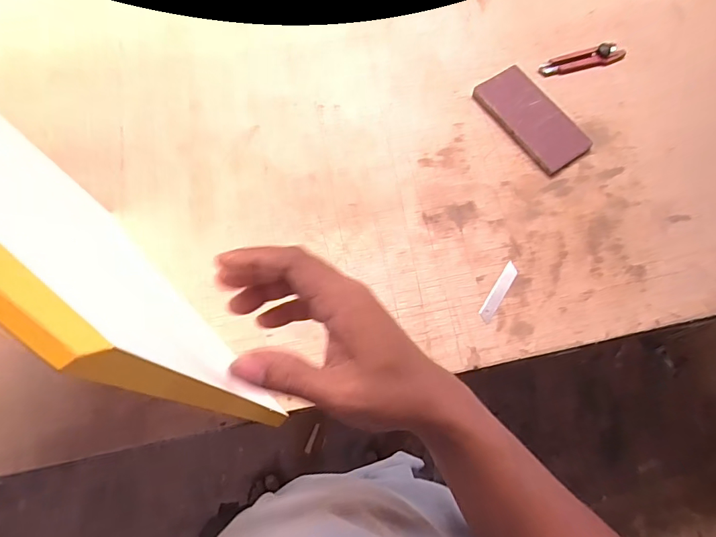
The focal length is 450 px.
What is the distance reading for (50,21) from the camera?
0.853 metres

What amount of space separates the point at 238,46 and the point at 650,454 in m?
1.568

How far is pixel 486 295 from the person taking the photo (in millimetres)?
610

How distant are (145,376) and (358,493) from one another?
19.9 centimetres

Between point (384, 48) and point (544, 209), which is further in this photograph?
point (384, 48)

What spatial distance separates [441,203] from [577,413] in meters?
0.936

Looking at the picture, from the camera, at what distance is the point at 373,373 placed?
0.840 ft

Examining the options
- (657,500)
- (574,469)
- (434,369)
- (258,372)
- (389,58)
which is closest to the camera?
(258,372)

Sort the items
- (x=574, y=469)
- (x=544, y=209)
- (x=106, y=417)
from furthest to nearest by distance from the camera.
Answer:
(x=574, y=469) → (x=544, y=209) → (x=106, y=417)

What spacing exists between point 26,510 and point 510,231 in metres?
1.455

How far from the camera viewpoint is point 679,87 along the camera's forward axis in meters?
0.713

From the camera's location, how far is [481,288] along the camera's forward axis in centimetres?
61.6

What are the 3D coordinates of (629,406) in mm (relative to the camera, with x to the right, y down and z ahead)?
(874, 445, 1394)

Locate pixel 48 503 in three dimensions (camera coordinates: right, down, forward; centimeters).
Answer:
(-82.2, 63.0, 129.1)

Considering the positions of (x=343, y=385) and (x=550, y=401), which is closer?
(x=343, y=385)

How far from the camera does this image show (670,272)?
598 mm

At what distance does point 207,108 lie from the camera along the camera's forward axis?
0.751 meters

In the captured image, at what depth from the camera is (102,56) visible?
0.812m

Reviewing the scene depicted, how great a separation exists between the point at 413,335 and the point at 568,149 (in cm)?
37.8

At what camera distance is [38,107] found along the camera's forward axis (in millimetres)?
754

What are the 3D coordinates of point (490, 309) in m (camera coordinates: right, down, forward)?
(0.180, 0.056, 0.602)

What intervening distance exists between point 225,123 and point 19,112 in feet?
1.017

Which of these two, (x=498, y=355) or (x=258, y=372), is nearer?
(x=258, y=372)
